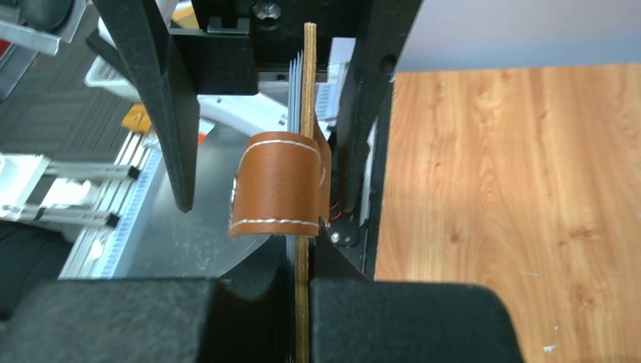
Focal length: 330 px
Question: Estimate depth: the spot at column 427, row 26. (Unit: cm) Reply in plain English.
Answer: The distance from the camera to the spot at column 427, row 26 is 60.4 cm.

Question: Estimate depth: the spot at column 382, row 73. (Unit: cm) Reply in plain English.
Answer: The distance from the camera to the spot at column 382, row 73 is 14.9 cm.

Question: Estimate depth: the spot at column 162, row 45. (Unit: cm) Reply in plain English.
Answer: The distance from the camera to the spot at column 162, row 45 is 13.8 cm.

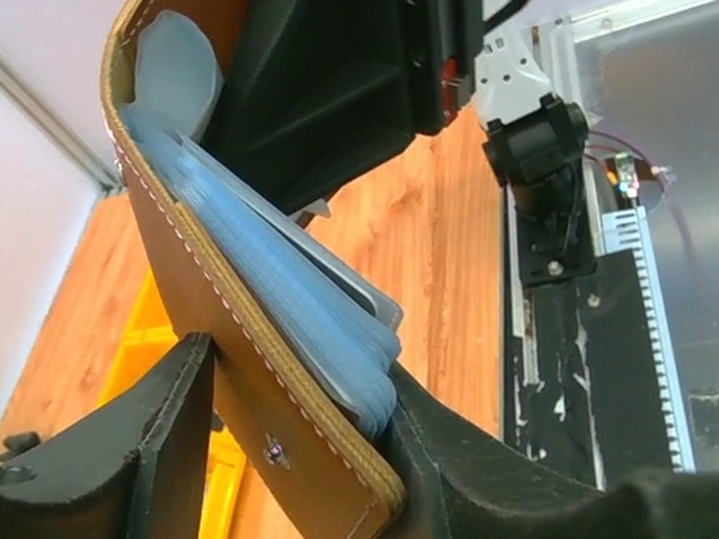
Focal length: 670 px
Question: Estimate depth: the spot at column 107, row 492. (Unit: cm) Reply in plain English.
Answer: The distance from the camera to the spot at column 107, row 492 is 6.4 cm.

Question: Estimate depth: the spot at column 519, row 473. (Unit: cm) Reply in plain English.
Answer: The distance from the camera to the spot at column 519, row 473 is 7.9 cm.

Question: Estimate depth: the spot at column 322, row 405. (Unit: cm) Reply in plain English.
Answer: The distance from the camera to the spot at column 322, row 405 is 9.6 cm.

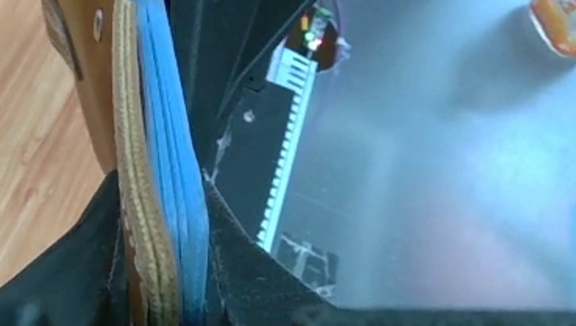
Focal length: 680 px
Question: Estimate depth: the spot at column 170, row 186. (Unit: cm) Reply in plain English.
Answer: The distance from the camera to the spot at column 170, row 186 is 10.1 cm.

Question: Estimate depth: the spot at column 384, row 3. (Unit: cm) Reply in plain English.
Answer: The distance from the camera to the spot at column 384, row 3 is 79.7 cm.

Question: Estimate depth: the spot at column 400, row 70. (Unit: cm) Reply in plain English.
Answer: The distance from the camera to the spot at column 400, row 70 is 75.8 cm.

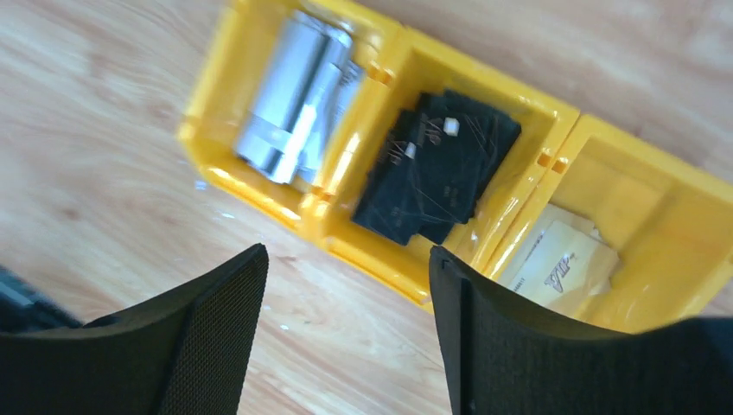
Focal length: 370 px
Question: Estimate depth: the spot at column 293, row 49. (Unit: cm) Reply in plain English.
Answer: The distance from the camera to the spot at column 293, row 49 is 31.2 cm.

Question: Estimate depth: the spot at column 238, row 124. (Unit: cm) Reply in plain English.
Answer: The distance from the camera to the spot at column 238, row 124 is 32.7 cm.

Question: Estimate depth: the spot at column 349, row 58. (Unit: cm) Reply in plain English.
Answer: The distance from the camera to the spot at column 349, row 58 is 31.1 cm.

